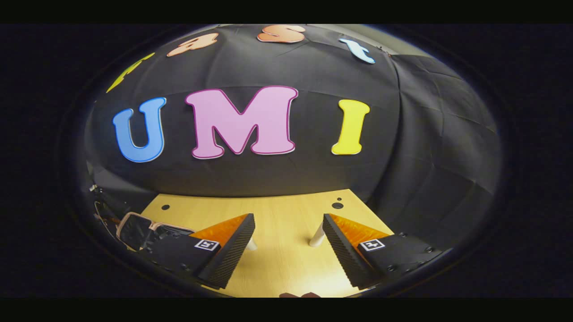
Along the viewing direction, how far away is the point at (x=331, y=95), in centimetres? 42.4 cm
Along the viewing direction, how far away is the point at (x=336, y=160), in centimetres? 61.4 cm
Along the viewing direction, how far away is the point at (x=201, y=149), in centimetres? 44.3 cm
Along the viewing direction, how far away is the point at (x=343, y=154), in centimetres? 60.2 cm
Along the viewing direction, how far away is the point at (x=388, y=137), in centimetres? 59.2 cm
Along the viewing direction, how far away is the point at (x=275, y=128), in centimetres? 46.5 cm
